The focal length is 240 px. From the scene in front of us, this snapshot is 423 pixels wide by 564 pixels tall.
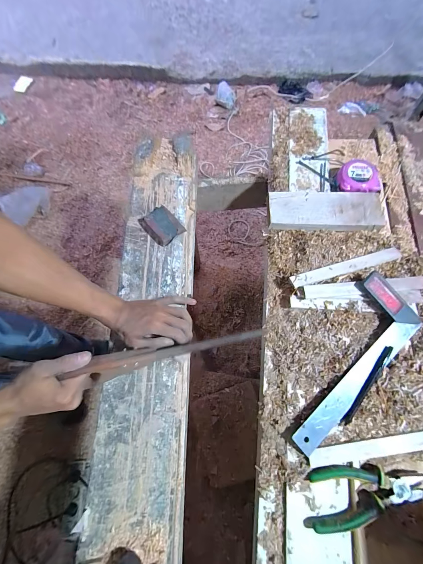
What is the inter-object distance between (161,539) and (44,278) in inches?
15.18

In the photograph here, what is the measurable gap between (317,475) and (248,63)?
2132 millimetres

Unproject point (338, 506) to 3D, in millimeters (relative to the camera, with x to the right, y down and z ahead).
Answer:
(185, 328, 335)

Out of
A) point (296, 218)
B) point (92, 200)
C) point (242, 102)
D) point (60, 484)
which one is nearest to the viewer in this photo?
point (296, 218)

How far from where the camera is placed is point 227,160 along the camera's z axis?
4.370 ft

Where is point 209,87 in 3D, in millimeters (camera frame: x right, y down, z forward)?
(-13, -1310, 1633)

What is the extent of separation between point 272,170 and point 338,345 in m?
0.410

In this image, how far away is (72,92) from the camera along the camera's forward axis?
1.656 metres

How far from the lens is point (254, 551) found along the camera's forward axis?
33.9 cm

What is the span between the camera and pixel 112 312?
1.225ft

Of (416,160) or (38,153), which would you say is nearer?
(416,160)

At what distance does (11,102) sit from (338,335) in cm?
237.1

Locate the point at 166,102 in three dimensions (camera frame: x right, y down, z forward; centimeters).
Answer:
(-30.0, -121.3, 164.1)

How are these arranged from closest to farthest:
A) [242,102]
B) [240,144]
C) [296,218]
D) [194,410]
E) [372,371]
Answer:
[372,371]
[296,218]
[194,410]
[240,144]
[242,102]

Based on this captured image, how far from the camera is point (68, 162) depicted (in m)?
1.404

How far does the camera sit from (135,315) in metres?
0.381

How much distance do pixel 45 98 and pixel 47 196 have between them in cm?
88.5

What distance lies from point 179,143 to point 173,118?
125.6 cm

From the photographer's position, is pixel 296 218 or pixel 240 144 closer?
pixel 296 218

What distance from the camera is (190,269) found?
1.640 feet

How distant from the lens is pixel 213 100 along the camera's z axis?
62.93 inches

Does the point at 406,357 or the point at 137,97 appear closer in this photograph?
the point at 406,357

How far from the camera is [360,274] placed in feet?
1.444
